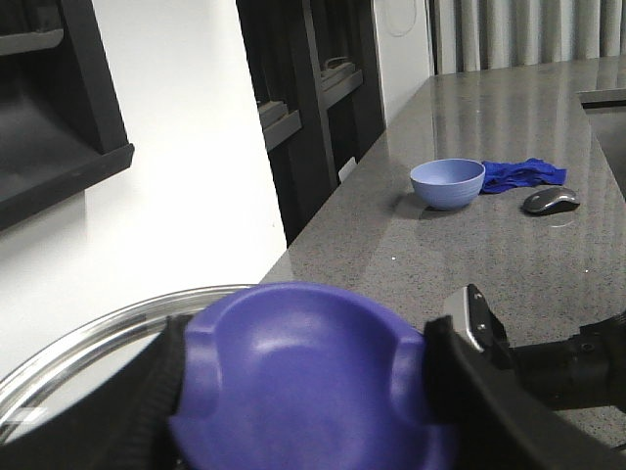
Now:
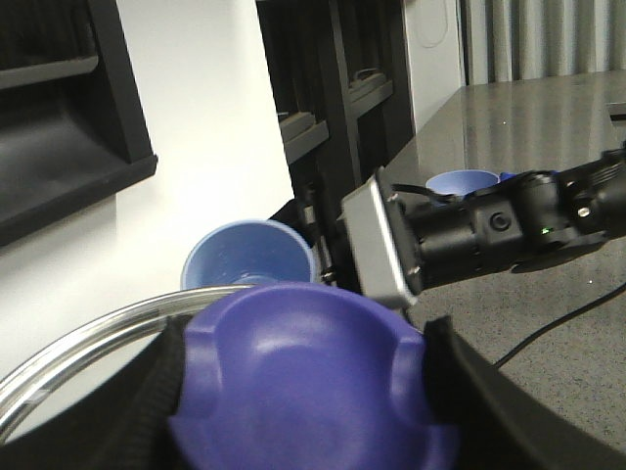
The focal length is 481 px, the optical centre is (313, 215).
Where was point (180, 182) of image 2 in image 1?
[156, 175]
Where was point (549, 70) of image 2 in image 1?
[516, 59]
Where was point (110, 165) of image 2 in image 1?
[80, 157]
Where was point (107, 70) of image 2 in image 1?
[74, 48]
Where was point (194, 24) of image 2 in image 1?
[167, 0]
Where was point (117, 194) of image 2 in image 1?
[87, 190]
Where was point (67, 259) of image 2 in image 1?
[32, 266]
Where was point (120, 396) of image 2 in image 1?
on the gripper
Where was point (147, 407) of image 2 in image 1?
on the gripper
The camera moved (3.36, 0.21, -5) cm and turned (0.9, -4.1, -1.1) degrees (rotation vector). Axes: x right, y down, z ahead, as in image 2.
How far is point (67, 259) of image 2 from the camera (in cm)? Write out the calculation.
Same point in image 1: (32, 266)
Lens distortion: small
With the camera's turn undone = (32, 266) rotated by (-0.9, 4.1, 1.1) degrees = (75, 267)
Disparity in x = 75 - 67 = 8 px, too small to triangulate
Depth: about 52.4 cm
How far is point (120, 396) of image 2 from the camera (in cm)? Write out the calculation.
Same point in image 1: it moves with the camera, so can't triangulate
Depth: about 8.5 cm
